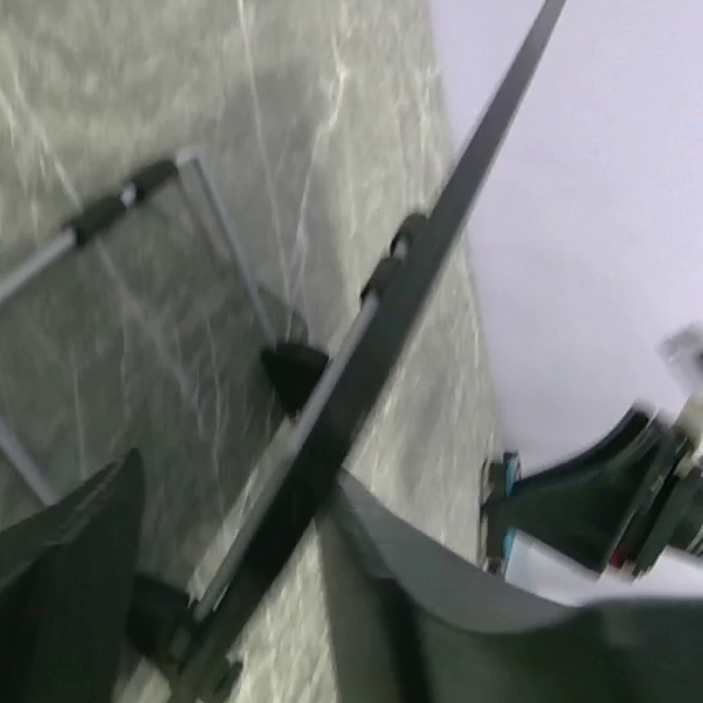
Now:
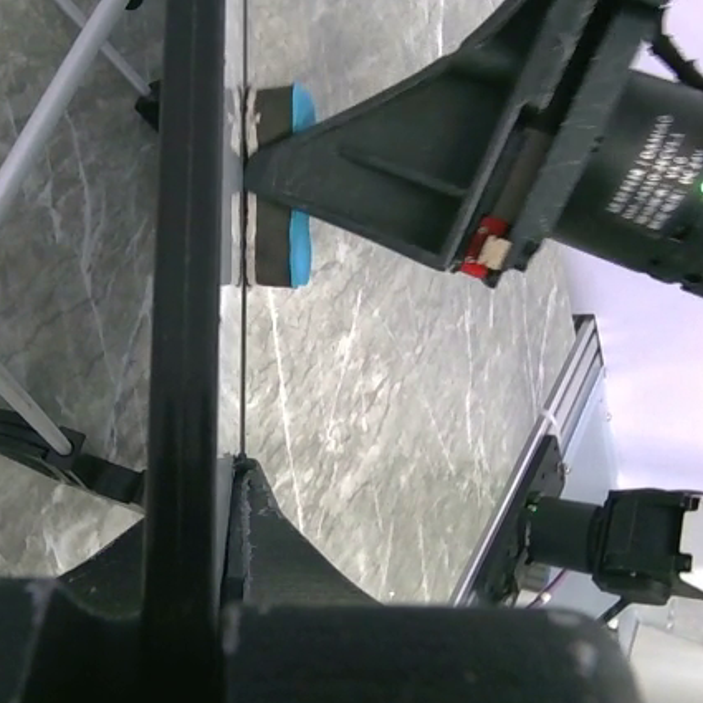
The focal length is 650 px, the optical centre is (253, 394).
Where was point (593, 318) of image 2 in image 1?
[516, 455]
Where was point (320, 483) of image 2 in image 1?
hidden
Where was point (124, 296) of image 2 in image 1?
[237, 478]
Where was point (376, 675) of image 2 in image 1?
on the gripper
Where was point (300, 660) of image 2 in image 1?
on the gripper
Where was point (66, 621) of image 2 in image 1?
on the gripper
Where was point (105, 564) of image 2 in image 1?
on the gripper
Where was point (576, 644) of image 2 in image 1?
on the gripper
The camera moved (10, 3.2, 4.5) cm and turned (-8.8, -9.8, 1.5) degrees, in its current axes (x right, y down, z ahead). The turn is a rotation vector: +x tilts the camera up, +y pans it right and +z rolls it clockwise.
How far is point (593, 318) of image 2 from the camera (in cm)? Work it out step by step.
Match in image 1: (516, 455)
Lens distortion: small
Without the rotation = (516, 455) rotated by (8.8, 9.8, -1.5) degrees = (656, 347)
Parallax in x = 656 − 593 = 63 px
Pixels from centre = 656 − 253 = 403 px
Depth = (focal length × move right − pixels from centre × move ahead) ÷ parallax = (650 × 10 − 403 × 4.5) ÷ 63 = (6500 − 1813.5) ÷ 63 = 4686.5 ÷ 63 = 74.4 cm
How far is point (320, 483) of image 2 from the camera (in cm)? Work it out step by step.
Match in image 1: hidden, so can't triangulate
Depth by eye ≈ 37.4 cm
